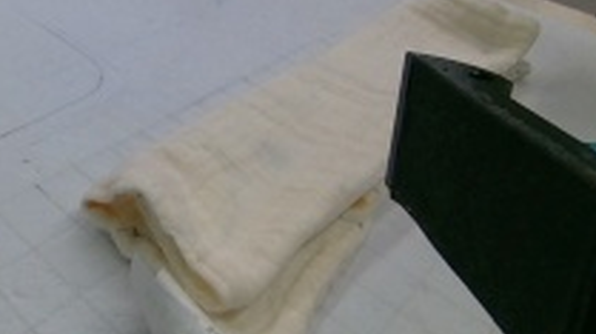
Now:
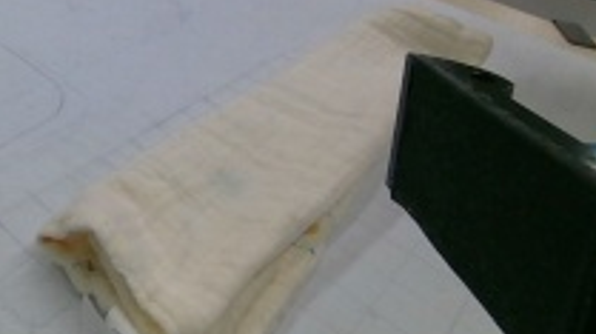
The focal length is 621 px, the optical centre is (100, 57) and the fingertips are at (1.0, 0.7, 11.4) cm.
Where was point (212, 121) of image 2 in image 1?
[255, 97]
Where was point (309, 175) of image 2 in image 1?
[356, 149]
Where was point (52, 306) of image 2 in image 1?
[98, 270]
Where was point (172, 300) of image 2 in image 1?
[222, 263]
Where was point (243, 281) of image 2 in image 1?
[293, 248]
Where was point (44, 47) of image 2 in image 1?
[80, 27]
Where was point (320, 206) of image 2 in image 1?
[369, 179]
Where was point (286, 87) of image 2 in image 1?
[328, 67]
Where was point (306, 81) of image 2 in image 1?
[348, 62]
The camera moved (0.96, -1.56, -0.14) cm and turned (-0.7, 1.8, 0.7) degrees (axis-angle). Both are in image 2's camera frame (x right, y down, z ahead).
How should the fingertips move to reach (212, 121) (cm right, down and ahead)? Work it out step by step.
Same point in image 1: (255, 97)
Lens distortion: small
Corrected for the turn = (255, 97) rotated by (0.7, -1.8, -0.7) degrees = (235, 87)
Shift in y = 87 − 121 = -34 px
Pixels from centre = 87 − 57 = 30 px
Depth = (focal length × move down − pixels from centre × move ahead) ÷ shift = (621 × (-1.56) − 30 × (-0.14)) ÷ (-34) = (-968.76 − (-4.2)) ÷ (-34) = -964.56 ÷ (-34) = 28.4 cm
Right of the camera = (x − centre x) × depth ÷ focal length = (212 − 100) × 28.4 ÷ 621 = 5.1 cm
Down from the camera = (y − centre y) × depth ÷ focal length = (121 − 57) × 28.4 ÷ 621 = 2.9 cm
From the fingertips = (right, down, depth) − fingertips = (5.1, 2.9, 28.4) − (1.0, 0.7, 11.4) = (4.1, 2.2, 17.0) cm
Between the fingers? no
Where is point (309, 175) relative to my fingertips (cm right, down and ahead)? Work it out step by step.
Same point in image 1: (356, 149)
Lens distortion: small
Corrected for the turn = (356, 149) rotated by (0.7, -1.8, -0.7) degrees = (334, 137)
Shift in y = 137 − 175 = -38 px
Pixels from centre = 137 − 57 = 80 px
Depth = (focal length × move down − pixels from centre × move ahead) ÷ shift = (621 × (-1.56) − 80 × (-0.14)) ÷ (-38) = (-968.76 − (-11.2)) ÷ (-38) = -957.56 ÷ (-38) = 25.2 cm
Right of the camera = (x − centre x) × depth ÷ focal length = (309 − 100) × 25.2 ÷ 621 = 8.5 cm
Down from the camera = (y − centre y) × depth ÷ focal length = (175 − 57) × 25.2 ÷ 621 = 4.8 cm
From the fingertips = (right, down, depth) − fingertips = (8.5, 4.8, 25.2) − (1.0, 0.7, 11.4) = (7.5, 4.1, 13.8) cm
Between the fingers? no
